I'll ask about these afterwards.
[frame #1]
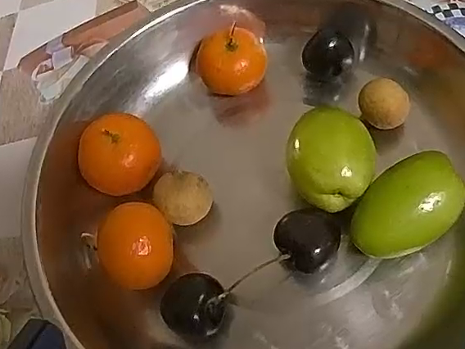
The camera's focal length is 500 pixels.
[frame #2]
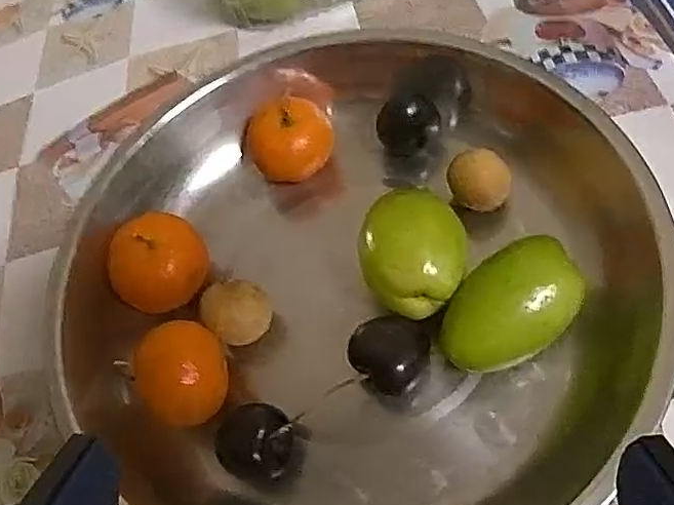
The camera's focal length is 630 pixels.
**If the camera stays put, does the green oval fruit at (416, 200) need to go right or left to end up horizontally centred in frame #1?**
left

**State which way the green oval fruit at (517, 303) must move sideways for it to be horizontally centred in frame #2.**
left

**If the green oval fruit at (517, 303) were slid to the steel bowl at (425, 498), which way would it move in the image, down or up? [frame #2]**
down

